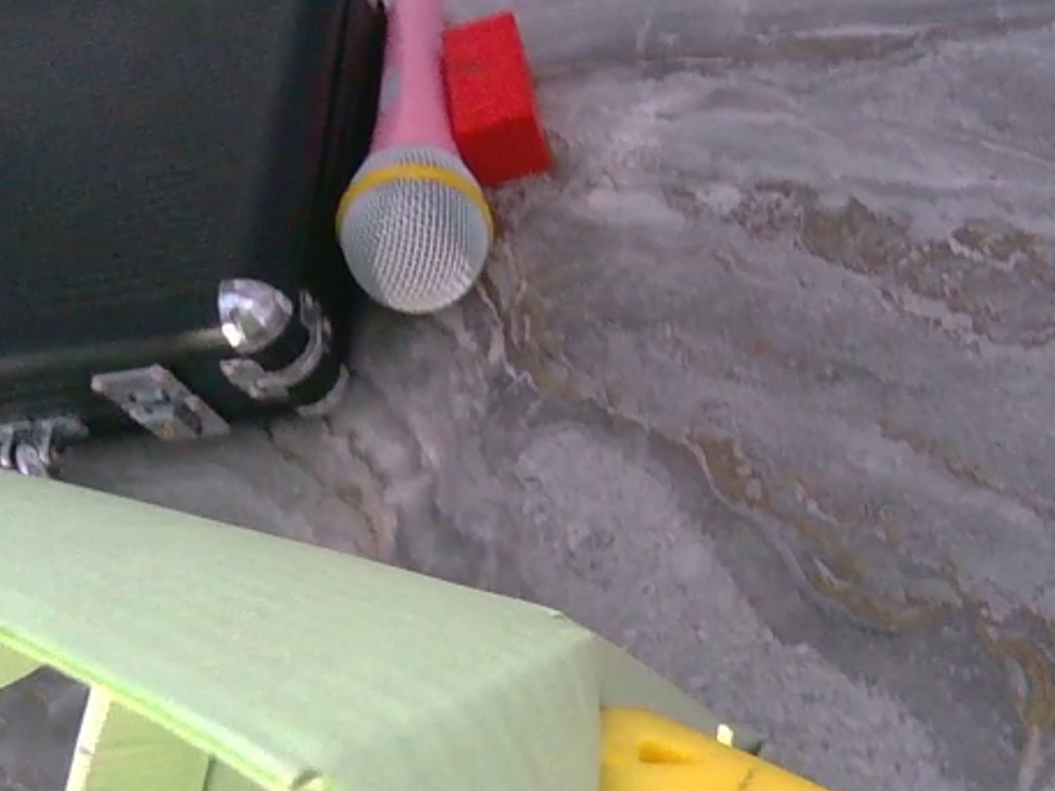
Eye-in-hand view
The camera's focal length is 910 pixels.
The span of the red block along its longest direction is 6.5 centimeters.
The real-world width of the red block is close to 3.1 centimeters.
